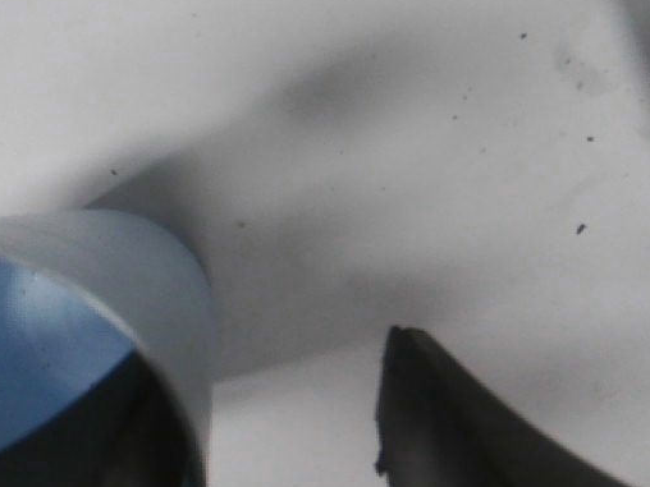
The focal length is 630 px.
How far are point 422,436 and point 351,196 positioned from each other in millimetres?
72

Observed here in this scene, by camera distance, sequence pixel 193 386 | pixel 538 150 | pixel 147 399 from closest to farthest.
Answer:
pixel 147 399 < pixel 193 386 < pixel 538 150

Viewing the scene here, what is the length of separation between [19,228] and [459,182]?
10.7 cm

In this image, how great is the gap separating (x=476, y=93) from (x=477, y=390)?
8.5 centimetres

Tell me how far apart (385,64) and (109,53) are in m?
0.071

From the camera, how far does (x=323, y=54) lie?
157mm

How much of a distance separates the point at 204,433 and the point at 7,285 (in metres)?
0.065

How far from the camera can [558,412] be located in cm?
17.2

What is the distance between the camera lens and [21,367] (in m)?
0.155

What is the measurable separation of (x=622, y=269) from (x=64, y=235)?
0.136m

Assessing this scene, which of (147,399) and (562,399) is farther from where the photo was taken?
(562,399)

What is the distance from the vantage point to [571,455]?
8.2 cm

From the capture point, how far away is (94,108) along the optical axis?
0.161 metres

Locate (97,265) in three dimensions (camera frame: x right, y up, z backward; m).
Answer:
(-0.044, -0.004, -0.120)

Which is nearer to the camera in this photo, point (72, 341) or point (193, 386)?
point (193, 386)

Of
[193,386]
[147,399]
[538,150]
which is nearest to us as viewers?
[147,399]

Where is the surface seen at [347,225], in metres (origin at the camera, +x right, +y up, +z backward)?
(0.006, 0.005, -0.165)

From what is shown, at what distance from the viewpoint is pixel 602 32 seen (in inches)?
6.12

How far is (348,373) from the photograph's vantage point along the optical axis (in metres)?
0.172

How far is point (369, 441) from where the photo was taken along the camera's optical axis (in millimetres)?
175

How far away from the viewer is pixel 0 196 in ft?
0.540

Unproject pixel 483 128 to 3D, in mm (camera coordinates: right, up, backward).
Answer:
(40, 29, -160)

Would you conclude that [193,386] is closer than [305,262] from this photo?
Yes
